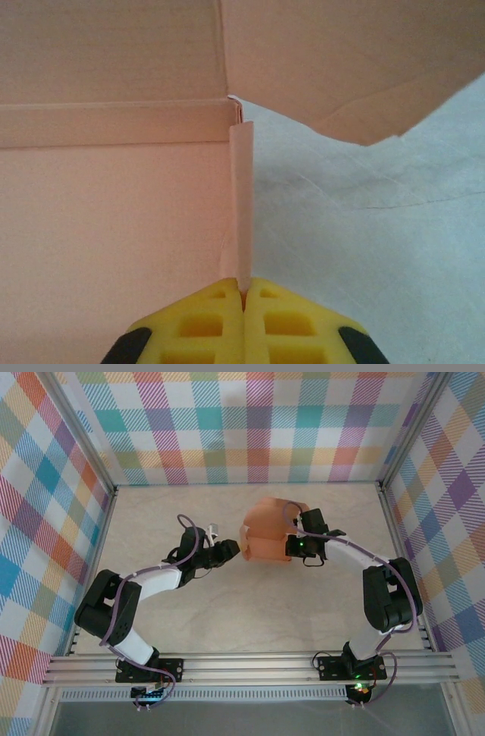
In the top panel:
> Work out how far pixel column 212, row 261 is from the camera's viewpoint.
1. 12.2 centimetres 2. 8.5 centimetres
1
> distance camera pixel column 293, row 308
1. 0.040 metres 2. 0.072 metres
2
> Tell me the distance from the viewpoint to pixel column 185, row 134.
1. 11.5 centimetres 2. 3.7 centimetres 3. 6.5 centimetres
1
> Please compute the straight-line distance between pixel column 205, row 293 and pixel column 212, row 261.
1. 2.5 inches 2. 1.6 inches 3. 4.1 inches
2
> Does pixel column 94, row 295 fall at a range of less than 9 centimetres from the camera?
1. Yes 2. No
2
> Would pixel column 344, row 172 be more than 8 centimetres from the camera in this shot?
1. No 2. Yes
2
